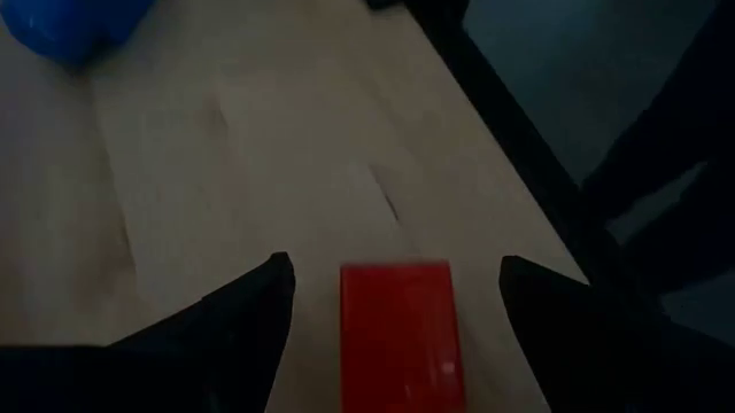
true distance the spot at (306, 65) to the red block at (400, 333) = 12.6 cm.
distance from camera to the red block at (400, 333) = 9.4 cm.
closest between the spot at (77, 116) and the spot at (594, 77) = The spot at (77, 116).
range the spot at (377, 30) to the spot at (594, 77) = 10.6 cm.
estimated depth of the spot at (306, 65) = 16.7 cm.
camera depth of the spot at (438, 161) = 15.2 cm.
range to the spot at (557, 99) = 16.8 cm.
